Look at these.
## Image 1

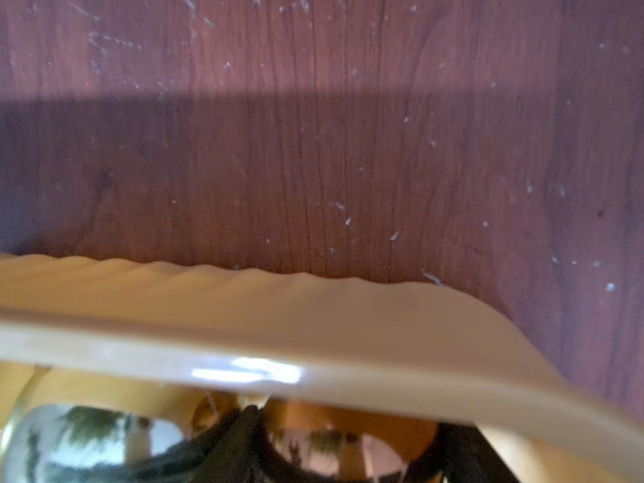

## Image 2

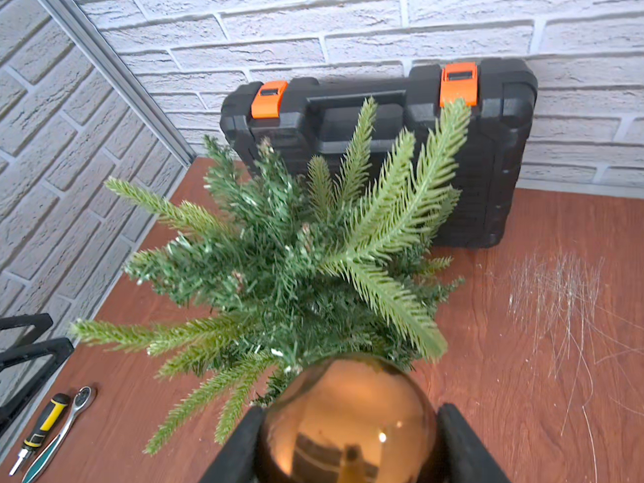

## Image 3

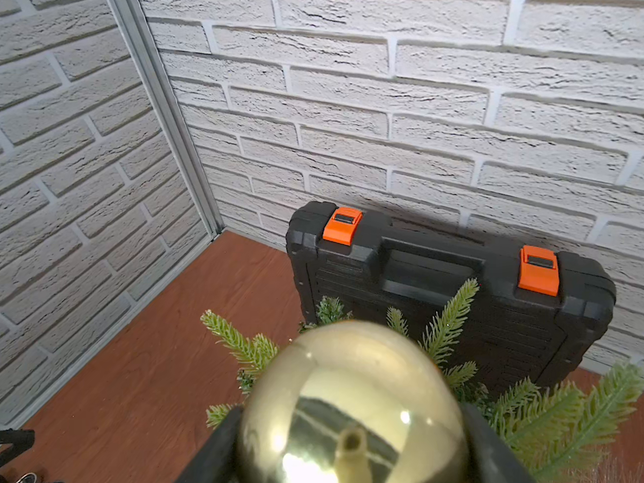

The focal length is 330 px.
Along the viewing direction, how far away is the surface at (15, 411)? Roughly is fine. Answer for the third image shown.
About 654 mm.
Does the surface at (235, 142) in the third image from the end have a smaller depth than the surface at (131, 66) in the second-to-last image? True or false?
True.
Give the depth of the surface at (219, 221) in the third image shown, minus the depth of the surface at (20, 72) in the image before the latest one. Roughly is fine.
326 mm.
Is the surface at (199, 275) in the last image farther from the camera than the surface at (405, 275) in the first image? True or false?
True.
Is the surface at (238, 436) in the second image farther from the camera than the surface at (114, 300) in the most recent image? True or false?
False.
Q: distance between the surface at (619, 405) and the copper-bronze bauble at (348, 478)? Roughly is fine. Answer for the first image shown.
About 96 mm.
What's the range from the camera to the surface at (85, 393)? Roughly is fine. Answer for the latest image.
About 617 mm.
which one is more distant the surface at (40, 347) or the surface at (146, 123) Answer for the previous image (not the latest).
The surface at (146, 123).
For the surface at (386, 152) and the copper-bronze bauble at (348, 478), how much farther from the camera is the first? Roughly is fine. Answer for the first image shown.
About 28 mm.
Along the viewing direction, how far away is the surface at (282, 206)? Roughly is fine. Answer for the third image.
About 786 mm.
